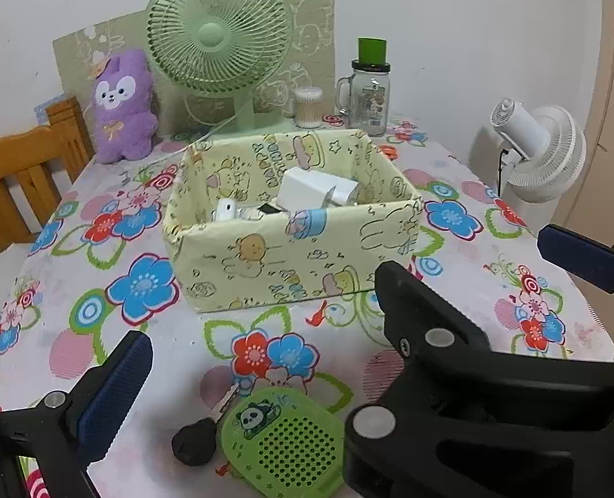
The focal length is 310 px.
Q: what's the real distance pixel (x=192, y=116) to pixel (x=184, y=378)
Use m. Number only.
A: 0.551
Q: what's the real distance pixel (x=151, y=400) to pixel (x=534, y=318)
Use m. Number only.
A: 0.358
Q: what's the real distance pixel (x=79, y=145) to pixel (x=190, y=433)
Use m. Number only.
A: 0.624
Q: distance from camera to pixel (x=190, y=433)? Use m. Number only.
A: 0.180
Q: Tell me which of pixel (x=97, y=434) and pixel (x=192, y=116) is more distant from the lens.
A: pixel (x=192, y=116)
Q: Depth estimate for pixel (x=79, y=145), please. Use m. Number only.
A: 0.509
